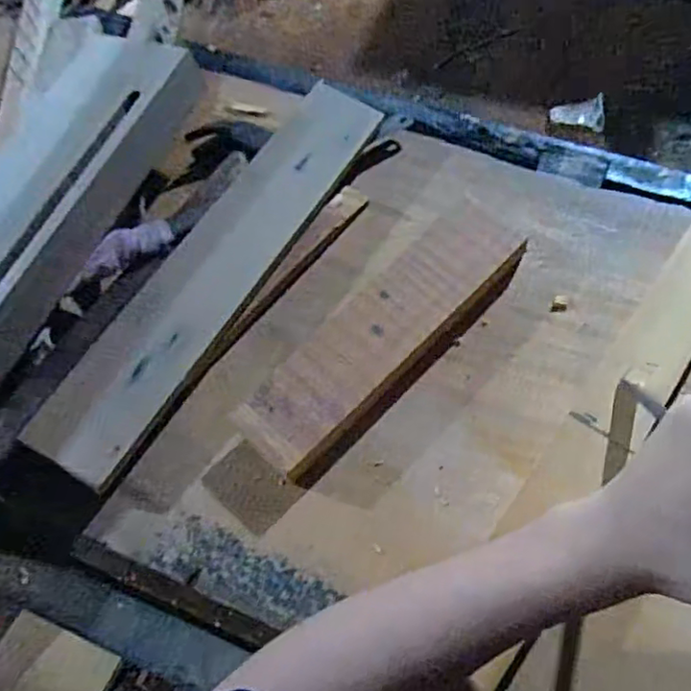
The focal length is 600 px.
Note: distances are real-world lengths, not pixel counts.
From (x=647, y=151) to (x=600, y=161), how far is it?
0.99 m

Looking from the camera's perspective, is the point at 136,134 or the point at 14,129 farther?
the point at 14,129

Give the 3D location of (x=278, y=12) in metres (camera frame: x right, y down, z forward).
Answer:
(-0.180, -0.952, 1.799)

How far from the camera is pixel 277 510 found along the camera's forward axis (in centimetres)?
40.5

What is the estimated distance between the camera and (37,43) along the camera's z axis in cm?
63.1

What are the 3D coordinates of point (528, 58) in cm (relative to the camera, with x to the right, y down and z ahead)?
(55.3, -86.0, 177.9)

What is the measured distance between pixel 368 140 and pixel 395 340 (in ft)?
0.65

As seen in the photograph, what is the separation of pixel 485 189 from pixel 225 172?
0.22m

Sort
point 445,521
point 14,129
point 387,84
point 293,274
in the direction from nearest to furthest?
point 445,521, point 293,274, point 14,129, point 387,84

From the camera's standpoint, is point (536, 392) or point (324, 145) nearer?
point (536, 392)

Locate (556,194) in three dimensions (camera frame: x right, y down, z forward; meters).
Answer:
(0.181, -0.128, 0.499)

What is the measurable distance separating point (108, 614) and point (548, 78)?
186.5 cm

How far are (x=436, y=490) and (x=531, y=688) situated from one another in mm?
128

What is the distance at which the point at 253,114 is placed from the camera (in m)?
0.58

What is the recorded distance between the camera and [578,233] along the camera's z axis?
1.563ft

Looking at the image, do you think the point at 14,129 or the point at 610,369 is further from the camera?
the point at 14,129

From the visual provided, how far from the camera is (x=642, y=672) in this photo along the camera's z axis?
0.33 meters

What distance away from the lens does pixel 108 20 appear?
0.69 metres

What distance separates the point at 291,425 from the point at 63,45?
1.549 feet

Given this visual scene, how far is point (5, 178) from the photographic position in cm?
50.6

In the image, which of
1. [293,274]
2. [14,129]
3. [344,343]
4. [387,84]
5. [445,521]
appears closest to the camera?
[445,521]

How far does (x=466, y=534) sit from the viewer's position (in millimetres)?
375

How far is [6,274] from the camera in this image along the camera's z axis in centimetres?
45.0
